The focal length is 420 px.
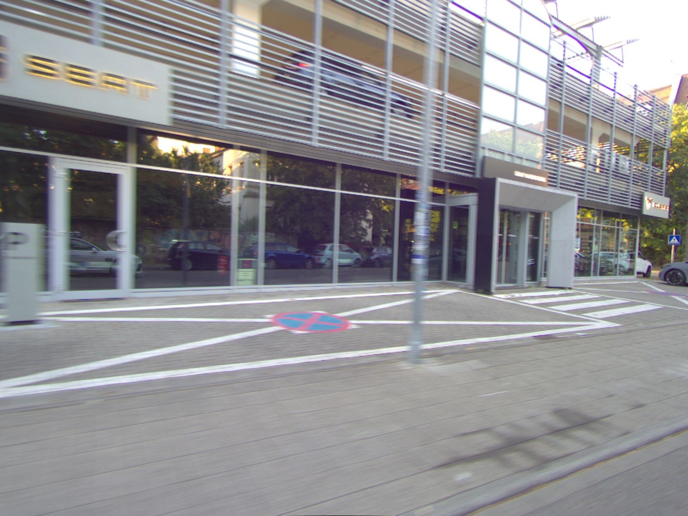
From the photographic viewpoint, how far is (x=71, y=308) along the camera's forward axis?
6.84m

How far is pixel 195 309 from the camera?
7.36 m

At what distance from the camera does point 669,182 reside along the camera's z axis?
2393cm

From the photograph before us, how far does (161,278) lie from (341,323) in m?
3.96

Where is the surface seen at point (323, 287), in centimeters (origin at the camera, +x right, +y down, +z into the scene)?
(-53, 72, 1062)

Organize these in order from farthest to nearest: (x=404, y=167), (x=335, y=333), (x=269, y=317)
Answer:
1. (x=404, y=167)
2. (x=269, y=317)
3. (x=335, y=333)

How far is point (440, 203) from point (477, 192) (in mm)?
1717

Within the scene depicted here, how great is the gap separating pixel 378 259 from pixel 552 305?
11326 mm

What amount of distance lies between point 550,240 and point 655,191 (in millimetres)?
13054

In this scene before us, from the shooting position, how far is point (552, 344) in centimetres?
665

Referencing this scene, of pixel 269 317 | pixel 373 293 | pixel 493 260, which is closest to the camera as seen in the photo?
pixel 269 317

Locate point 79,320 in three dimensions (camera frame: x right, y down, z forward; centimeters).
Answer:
(-383, 88, 612)

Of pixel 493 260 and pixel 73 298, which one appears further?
pixel 493 260

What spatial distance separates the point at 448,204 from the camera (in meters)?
13.5

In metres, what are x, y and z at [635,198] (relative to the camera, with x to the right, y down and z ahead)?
(15.10, -2.97, 22.02)

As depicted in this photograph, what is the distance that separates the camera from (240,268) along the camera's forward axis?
9.58 metres

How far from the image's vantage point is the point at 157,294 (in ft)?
27.3

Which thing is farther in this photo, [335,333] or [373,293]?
[373,293]

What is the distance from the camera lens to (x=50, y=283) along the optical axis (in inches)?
292

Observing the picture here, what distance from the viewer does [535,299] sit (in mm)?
11054

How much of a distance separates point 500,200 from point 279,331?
8.71m

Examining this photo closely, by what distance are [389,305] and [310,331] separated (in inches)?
112
